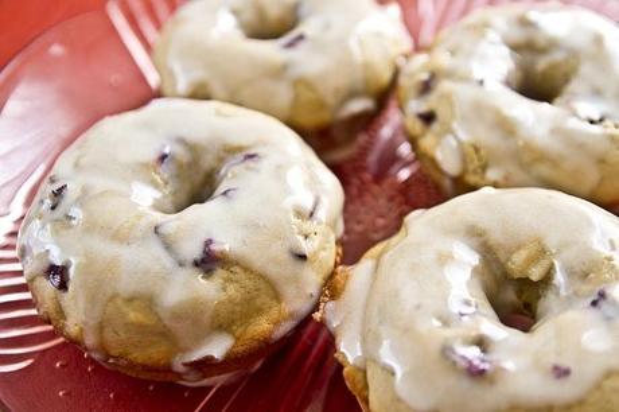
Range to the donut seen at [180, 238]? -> ~350 mm
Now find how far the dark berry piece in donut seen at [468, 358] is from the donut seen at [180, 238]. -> ~78 mm
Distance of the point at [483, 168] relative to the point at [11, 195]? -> ~136 mm
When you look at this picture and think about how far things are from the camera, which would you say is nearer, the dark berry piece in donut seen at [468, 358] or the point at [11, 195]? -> the dark berry piece in donut seen at [468, 358]
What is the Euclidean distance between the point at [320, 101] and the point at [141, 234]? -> ~78 mm
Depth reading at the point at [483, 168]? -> ~382 mm
